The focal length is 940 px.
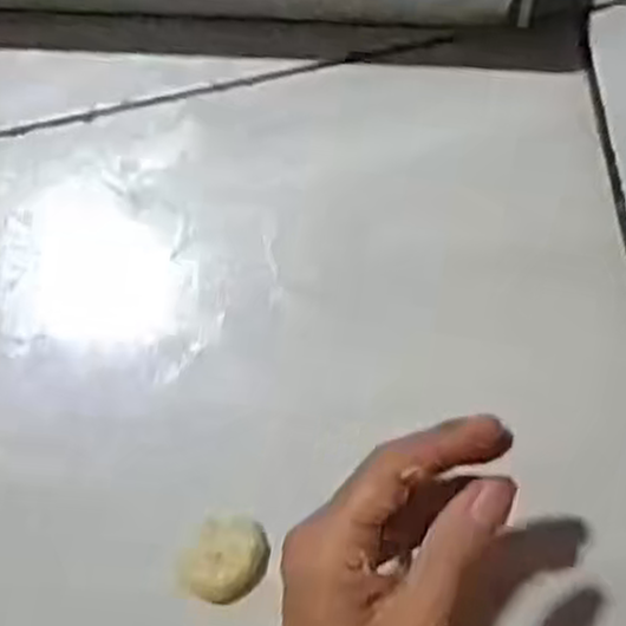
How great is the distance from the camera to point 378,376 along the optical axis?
0.482 metres

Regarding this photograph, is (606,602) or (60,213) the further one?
(60,213)

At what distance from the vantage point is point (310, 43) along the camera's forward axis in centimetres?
52.6

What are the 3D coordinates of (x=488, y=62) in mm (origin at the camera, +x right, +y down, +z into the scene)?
(93, -133, 514)

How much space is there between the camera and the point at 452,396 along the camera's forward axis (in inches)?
18.65

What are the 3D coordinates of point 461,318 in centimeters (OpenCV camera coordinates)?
(7.5, 0.3, 48.0)

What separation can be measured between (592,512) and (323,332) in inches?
6.37

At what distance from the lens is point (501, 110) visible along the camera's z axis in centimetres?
49.9

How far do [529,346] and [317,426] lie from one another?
0.115 m

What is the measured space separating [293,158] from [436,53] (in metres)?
0.095

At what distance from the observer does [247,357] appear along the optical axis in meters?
0.501

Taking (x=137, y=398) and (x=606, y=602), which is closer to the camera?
(x=606, y=602)

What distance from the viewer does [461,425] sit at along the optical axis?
0.350 m

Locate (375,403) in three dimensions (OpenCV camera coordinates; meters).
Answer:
(0.032, 0.046, 0.479)

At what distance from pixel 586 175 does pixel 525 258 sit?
56mm

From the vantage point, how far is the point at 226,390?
500 mm

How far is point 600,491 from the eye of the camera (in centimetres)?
46.5

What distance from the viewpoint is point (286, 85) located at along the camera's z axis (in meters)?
0.524

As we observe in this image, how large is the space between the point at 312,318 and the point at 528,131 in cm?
14.7

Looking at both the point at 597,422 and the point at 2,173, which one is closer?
the point at 597,422

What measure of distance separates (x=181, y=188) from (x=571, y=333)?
222mm
